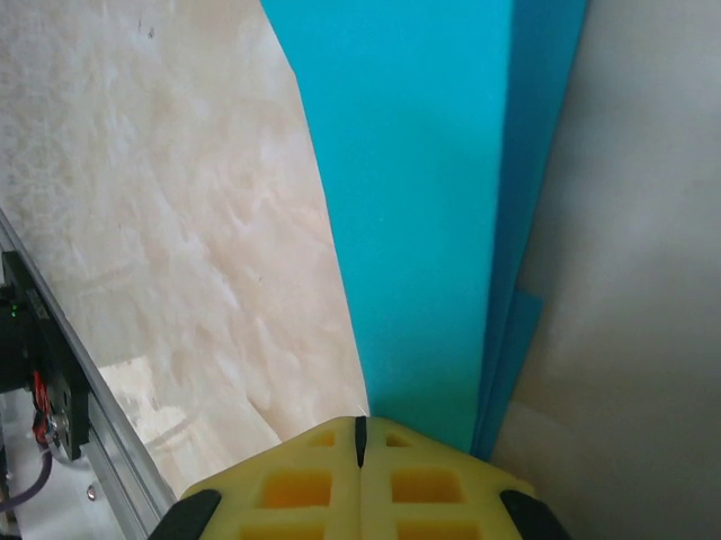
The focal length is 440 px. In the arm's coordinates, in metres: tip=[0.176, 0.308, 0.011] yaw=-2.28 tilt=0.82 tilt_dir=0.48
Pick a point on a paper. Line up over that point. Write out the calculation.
Paper: pixel (428, 201)
Going straight down, the gripper lands at: (375, 435)
Error right in the picture: about 0.016 m
Error up in the picture: about 0.051 m
Picture right, in the arm's axes = (cos(yaw), sin(yaw)) = (cos(-2.28), sin(-2.28)) = (-0.651, -0.759)
Picture up, in the arm's axes = (-sin(yaw), cos(yaw)) = (0.759, -0.651)
Move = error right * picture right + error up * picture up = 0.016 * (-0.651, -0.759) + 0.051 * (0.759, -0.651) = (0.028, -0.045) m
New position = tip + move = (0.176, 0.308) + (0.028, -0.045) = (0.204, 0.263) m
Length of the move = sqrt(0.028^2 + (-0.045)^2) = 0.053 m
Lined up before moving (within 0.02 m)? 0.053 >= 0.02, so no
